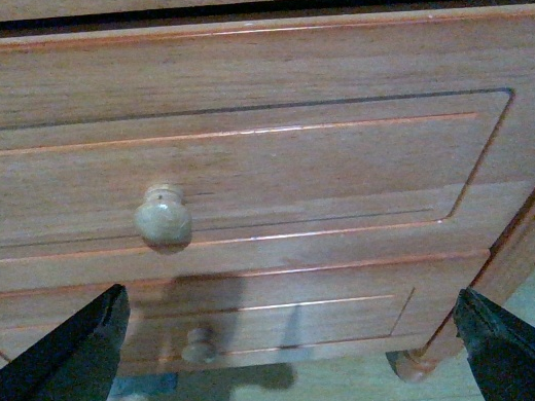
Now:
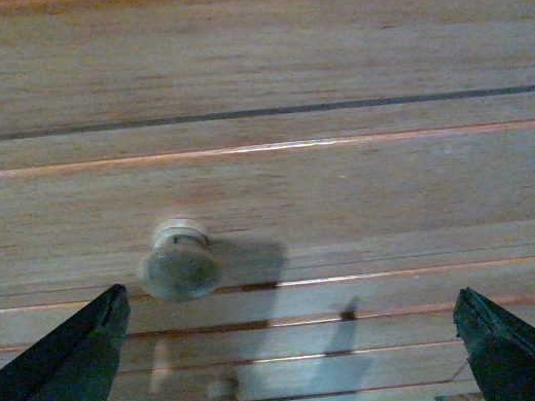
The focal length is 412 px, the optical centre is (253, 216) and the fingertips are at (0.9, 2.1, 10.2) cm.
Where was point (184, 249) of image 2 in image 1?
[167, 202]
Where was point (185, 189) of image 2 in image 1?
[167, 162]
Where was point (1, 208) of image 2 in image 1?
[41, 173]
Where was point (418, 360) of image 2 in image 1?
[358, 313]
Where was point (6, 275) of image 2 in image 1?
[39, 226]
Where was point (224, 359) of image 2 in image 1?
[201, 307]
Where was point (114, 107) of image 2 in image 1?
[121, 106]
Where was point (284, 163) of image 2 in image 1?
[233, 145]
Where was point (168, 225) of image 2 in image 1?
[155, 188]
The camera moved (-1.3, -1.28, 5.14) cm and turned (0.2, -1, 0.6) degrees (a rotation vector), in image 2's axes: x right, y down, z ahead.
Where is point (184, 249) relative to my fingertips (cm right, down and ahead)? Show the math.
Same point in image 1: (167, 202)
Lens distortion: small
With the camera's turn undone = (167, 202) rotated by (-0.2, 1, -0.6) degrees = (174, 204)
Shift in y = 204 - 249 = -45 px
Pixels from centre = 204 - 216 = -12 px
Depth = (focal length · move down - pixels from centre · move ahead) / shift = (412 · (-1.28) - (-12) · 5.14) / (-45) = (-527.36 - (-61.68)) / (-45) = -465.68 / (-45) = 10.3 cm
Right of the camera = (x - centre x) · depth / focal length = (184 - 253) · 10.3 / 412 = -1.7 cm
Down from the camera = (y - centre y) · depth / focal length = (249 - 216) · 10.3 / 412 = 0.8 cm
Offset = (right, down, depth) - fingertips = (-1.7, 0.8, 10.3) - (0.9, 2.1, 10.2) = (-2.6, -1.3, 0.1) cm
Is that point where the fingertips would close? maybe
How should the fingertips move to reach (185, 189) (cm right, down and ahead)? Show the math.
Same point in image 1: (167, 162)
Lens distortion: small
With the camera's turn undone = (167, 162) rotated by (-0.2, 1, -0.6) degrees = (174, 165)
Shift in y = 165 - 189 = -24 px
Pixels from centre = 165 - 216 = -51 px
Depth = (focal length · move down - pixels from centre · move ahead) / shift = (412 · (-1.28) - (-51) · 5.14) / (-24) = (-527.36 - (-262.14)) / (-24) = -265.22 / (-24) = 11.1 cm
Right of the camera = (x - centre x) · depth / focal length = (185 - 253) · 11.1 / 412 = -1.8 cm
Down from the camera = (y - centre y) · depth / focal length = (189 - 216) · 11.1 / 412 = -0.7 cm
Offset = (right, down, depth) - fingertips = (-1.8, -0.7, 11.1) - (0.9, 2.1, 10.2) = (-2.7, -2.8, 0.9) cm
Is that point where the fingertips would close? no
